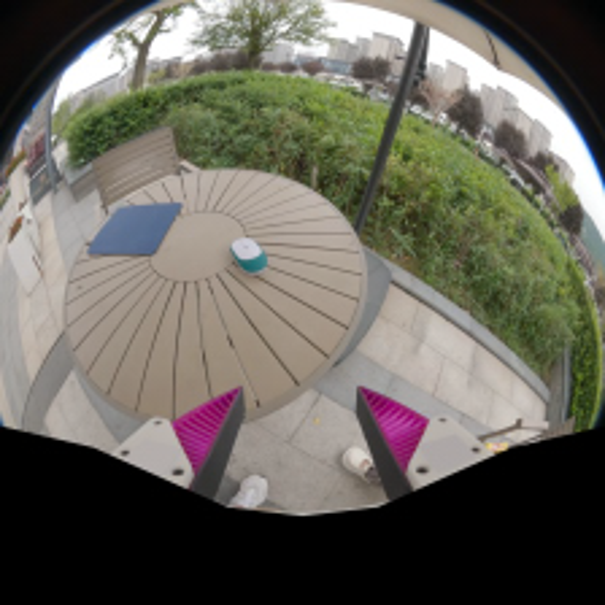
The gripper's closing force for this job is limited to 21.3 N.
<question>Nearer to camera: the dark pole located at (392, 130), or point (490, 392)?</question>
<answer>The dark pole located at (392, 130).</answer>
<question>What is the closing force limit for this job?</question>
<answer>The closing force limit is 21.3 N.</answer>
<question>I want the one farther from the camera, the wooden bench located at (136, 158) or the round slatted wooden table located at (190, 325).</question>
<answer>The wooden bench.</answer>
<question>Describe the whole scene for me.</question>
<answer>This is an outdoor paved seating area with a slatted table that has a flat blue item and a small white and teal object on it. Green hedges and shrubs grow behind it, with trees and tall buildings in the distance. A gripper with pink inner pads is at the bottom of the view, and someone's light-coloured shoes can be seen on the ground.</answer>
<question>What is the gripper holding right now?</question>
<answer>Nothing, it's empty</answer>
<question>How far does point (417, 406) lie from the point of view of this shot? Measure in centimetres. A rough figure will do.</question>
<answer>109 centimeters.</answer>
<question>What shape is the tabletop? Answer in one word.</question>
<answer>Round</answer>
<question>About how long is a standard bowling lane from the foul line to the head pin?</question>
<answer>About 18.3 metres (60 feet)</answer>
